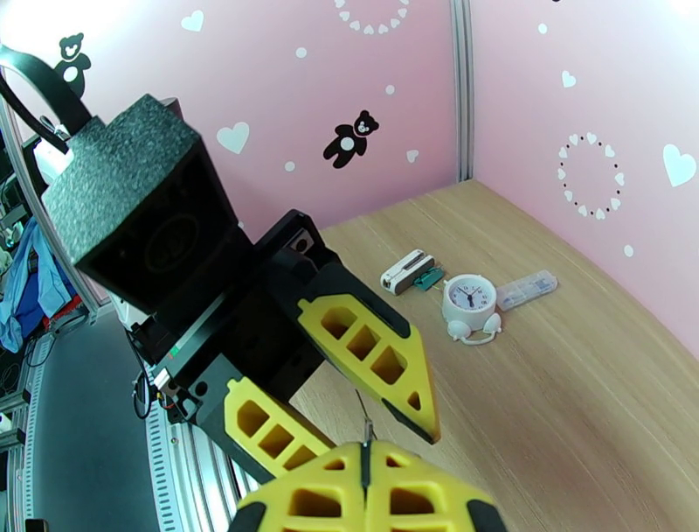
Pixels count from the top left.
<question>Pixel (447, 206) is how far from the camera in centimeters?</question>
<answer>Roughly 82.5cm.</answer>
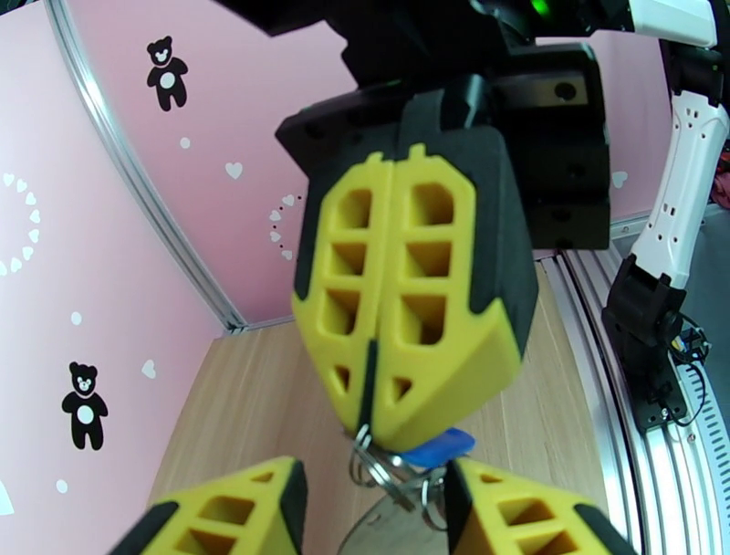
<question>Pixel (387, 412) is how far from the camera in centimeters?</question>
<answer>Roughly 7.5cm.</answer>
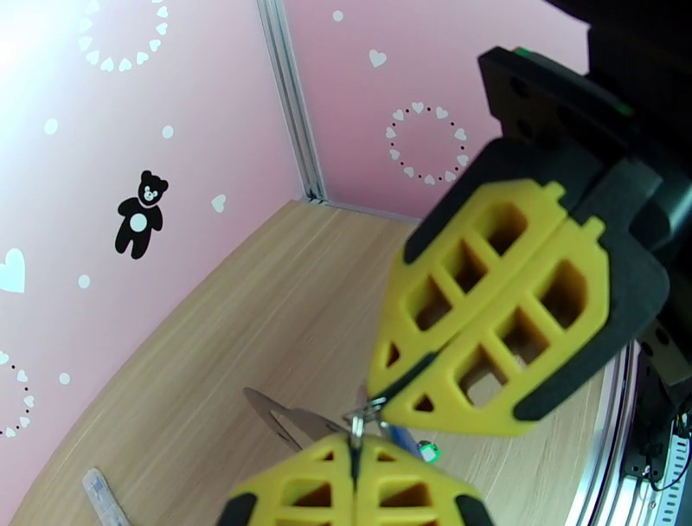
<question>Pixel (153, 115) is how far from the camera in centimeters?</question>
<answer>Roughly 49.6cm.</answer>
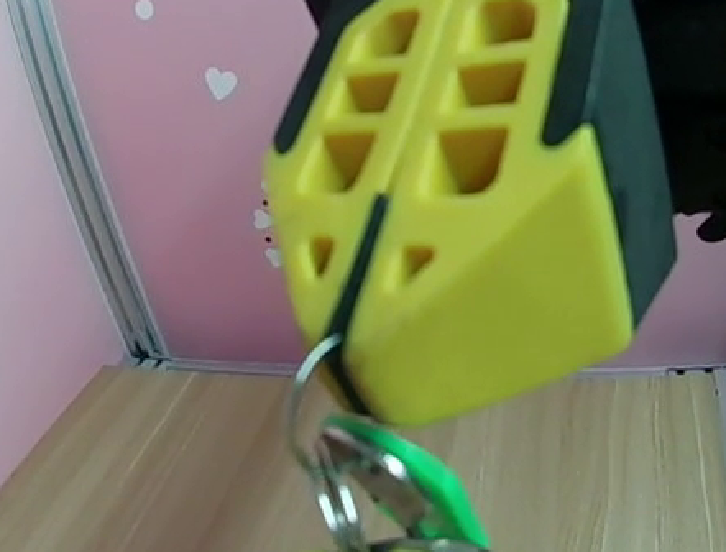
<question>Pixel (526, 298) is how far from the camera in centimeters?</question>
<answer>Roughly 8.0cm.</answer>
